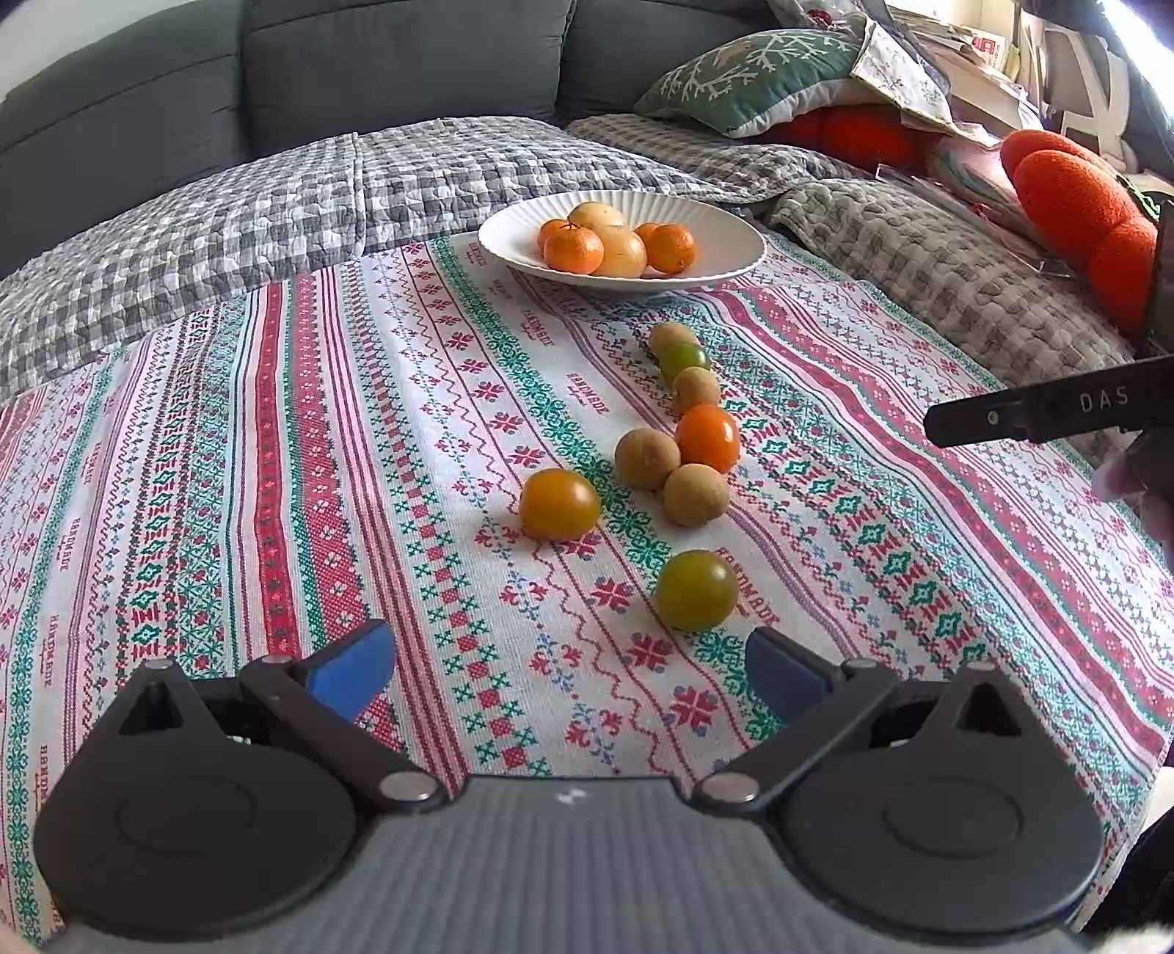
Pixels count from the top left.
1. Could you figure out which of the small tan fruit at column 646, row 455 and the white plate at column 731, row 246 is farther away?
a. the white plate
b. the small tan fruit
a. the white plate
